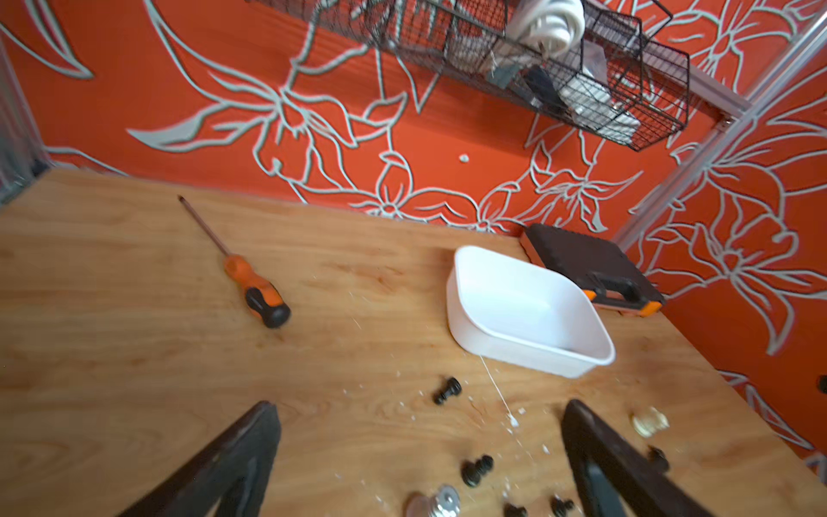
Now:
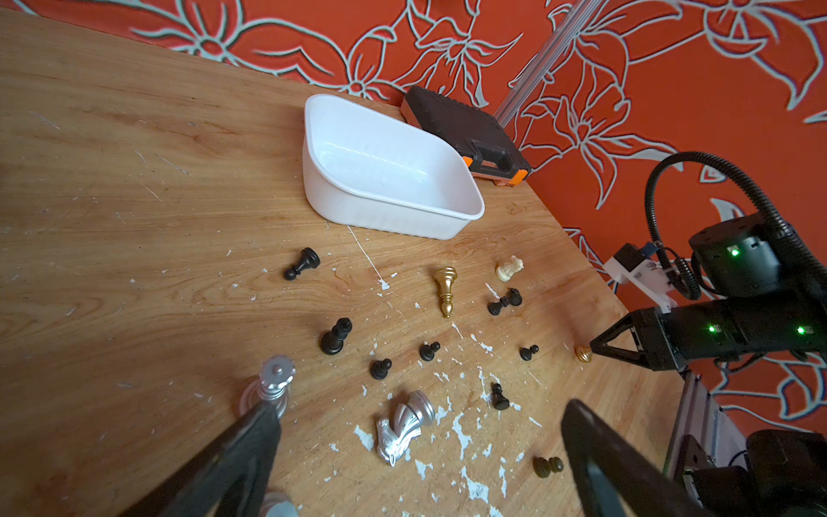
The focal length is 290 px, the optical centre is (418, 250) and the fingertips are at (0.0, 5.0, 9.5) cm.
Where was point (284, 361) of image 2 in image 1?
[452, 492]
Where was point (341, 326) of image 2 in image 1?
[484, 463]
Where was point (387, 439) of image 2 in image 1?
out of view
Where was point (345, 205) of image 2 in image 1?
[483, 342]
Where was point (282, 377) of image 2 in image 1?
[451, 505]
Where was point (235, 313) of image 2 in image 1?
[401, 429]
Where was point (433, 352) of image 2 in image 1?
[566, 510]
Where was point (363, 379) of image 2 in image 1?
out of view
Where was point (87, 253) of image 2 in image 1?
[324, 367]
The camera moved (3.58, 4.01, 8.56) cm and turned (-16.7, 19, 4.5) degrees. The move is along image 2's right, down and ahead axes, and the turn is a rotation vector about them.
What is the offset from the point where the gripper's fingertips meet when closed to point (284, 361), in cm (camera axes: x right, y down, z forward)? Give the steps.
Match in image 1: (452, 492)
Lens distortion: small
Corrected for the turn = (452, 492) rotated by (16.7, -19, -4.5) degrees = (370, 376)
Shift in x = 370 − 284 = 86 px
Pixels from centre = 370 − 418 = -48 px
Depth = (focal length × move right − pixels from centre × move ahead) / shift = (290 × 3.58 − (-48) × 8.56) / 86 = (1038.2 − (-410.88)) / 86 = 1449.08 / 86 = 16.8 cm
Right of the camera ≈ -7.8 cm
Down from the camera ≈ 6.1 cm
From the fingertips = (right, down, depth) − fingertips = (-7.8, 6.1, 16.8) − (0.0, 5.0, 9.5) = (-7.8, 1.1, 7.3) cm
Between the fingers? no
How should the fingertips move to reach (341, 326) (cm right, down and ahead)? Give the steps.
Match in image 1: (484, 463)
Lens distortion: small
Corrected for the turn = (484, 463) rotated by (16.7, -19, -4.5) degrees = (395, 348)
Shift in x = 395 − 341 = 54 px
Pixels from centre = 395 − 418 = -23 px
Depth = (focal length × move right − pixels from centre × move ahead) / shift = (290 × 3.58 − (-23) × 8.56) / 54 = (1038.2 − (-196.88)) / 54 = 1235.08 / 54 = 22.9 cm
Right of the camera ≈ -6.1 cm
Down from the camera ≈ 5.7 cm
From the fingertips = (right, down, depth) − fingertips = (-6.1, 5.7, 22.9) − (0.0, 5.0, 9.5) = (-6.1, 0.7, 13.4) cm
Between the fingers? no
